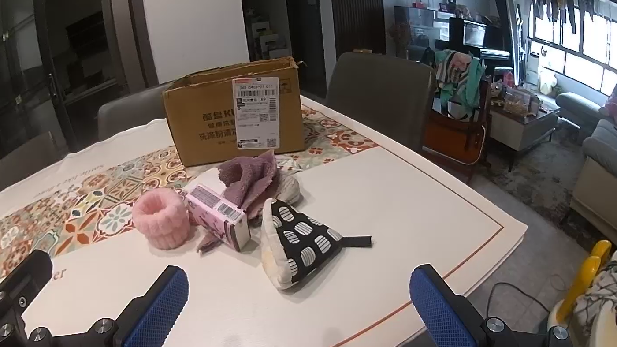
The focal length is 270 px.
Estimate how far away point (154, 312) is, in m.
0.077
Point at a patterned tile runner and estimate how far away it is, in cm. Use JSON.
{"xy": [90, 211], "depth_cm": 39.0}
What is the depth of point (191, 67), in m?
1.427
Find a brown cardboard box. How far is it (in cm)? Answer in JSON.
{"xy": [200, 107], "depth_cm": 41.0}
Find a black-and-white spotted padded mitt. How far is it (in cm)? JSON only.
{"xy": [295, 243], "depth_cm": 24.1}
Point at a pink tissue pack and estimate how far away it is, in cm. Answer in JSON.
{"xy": [210, 209], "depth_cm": 26.6}
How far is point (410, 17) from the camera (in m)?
2.500
